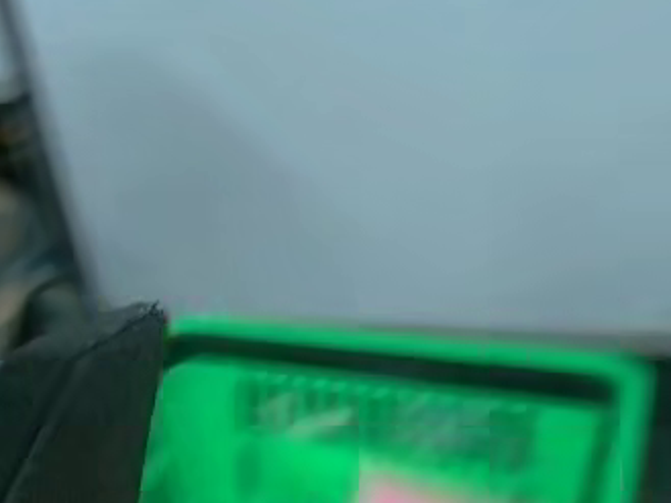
<question>So which is further, pixel x=133, y=440 or pixel x=280, y=477?</question>
<answer>Pixel x=280, y=477</answer>
<question>Depth estimate for pixel x=233, y=457, please. Measure in cm. Round it.</question>
<answer>About 42cm</answer>
<question>What's the distance from my viewpoint to pixel x=529, y=410 in cm? Round it.</question>
<answer>About 35cm</answer>
<question>How far into the scene is pixel x=421, y=394, counting from the camera in cm? Round it.</question>
<answer>About 37cm</answer>
<question>Estimate depth: pixel x=329, y=455. Measure in cm. Round it.</question>
<answer>About 40cm</answer>
<question>Estimate depth: pixel x=82, y=255. Measure in cm. Round it.</question>
<answer>About 93cm</answer>
<question>Pixel x=529, y=410 to pixel x=82, y=255, how far in cm? Round it.</question>
<answer>About 69cm</answer>
